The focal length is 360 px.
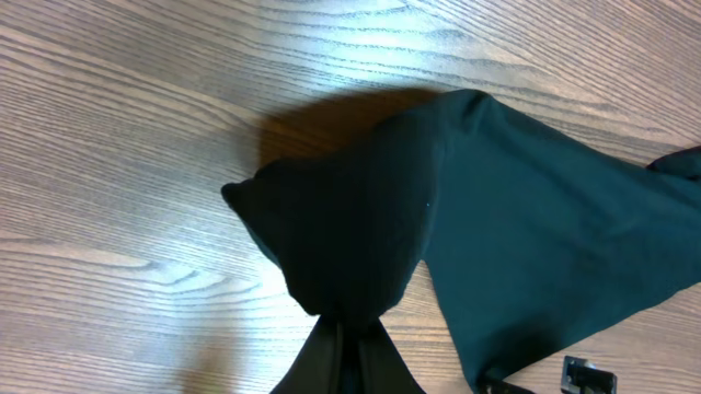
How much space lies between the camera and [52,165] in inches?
11.11

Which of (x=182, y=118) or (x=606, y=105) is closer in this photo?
(x=182, y=118)

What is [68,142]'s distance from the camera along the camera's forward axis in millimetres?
279

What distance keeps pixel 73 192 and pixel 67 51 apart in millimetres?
110

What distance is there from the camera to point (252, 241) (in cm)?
33.8

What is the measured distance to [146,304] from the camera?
341 mm

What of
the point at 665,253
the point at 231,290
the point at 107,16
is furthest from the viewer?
the point at 665,253

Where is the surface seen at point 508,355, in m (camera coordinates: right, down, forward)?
(0.200, 0.201, 0.452)

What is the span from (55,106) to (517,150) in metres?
0.393

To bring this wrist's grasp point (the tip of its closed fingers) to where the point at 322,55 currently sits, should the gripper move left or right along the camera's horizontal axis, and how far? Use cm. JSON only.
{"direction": "left", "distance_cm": 2.3}

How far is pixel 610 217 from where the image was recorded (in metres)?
0.391

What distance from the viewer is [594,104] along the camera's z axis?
0.350 m

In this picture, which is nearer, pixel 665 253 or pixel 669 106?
pixel 669 106

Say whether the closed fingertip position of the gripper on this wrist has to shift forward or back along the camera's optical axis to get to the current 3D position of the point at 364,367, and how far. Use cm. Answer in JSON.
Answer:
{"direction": "back", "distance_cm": 3.2}

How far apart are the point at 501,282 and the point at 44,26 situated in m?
0.471

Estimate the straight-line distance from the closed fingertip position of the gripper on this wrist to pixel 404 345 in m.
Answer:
0.361

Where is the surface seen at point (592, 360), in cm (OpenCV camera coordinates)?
(33.8, 22.9, 49.6)

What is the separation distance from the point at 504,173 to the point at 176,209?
0.310 m

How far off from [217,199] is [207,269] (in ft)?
0.240

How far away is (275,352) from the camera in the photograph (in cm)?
39.0

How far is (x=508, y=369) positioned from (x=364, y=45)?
0.434 metres

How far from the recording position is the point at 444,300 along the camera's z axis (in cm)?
40.2

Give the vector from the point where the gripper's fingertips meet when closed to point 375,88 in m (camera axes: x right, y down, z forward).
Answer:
(0.021, -0.129, 0.212)

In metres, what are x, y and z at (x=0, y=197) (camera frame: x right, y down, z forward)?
(-0.283, 0.000, 0.284)

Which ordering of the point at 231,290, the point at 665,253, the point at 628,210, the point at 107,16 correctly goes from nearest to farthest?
the point at 107,16, the point at 231,290, the point at 628,210, the point at 665,253

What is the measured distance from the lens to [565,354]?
1.569ft
